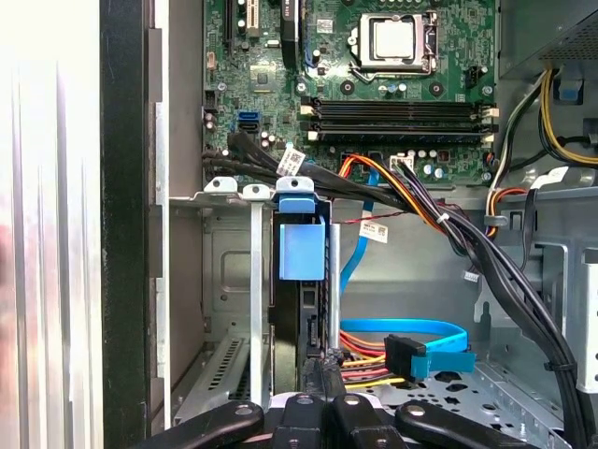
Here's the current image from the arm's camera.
The point at x=580, y=413 is at a depth of 19.2 centimeters.
Measured from the camera, the point at x=17, y=428 is 33.2 centimeters away.
From the look of it, the disk seen at x=302, y=310 is 17.8 centimeters from the camera.
The straight-line distance between the point at x=106, y=358 and the disk seen at x=302, y=310 is 8.8 centimeters.
Checking the point at x=37, y=408 against the point at x=106, y=358, the farther from the camera turns out to be the point at x=37, y=408.
The actual distance between the point at x=17, y=428 and the point at x=37, y=408 is close to 2.5 centimeters.
The estimated depth of the point at x=406, y=110 from the camera is 30.3 centimeters.
The camera sees the point at x=385, y=260 at a depth of 33.3 centimeters.
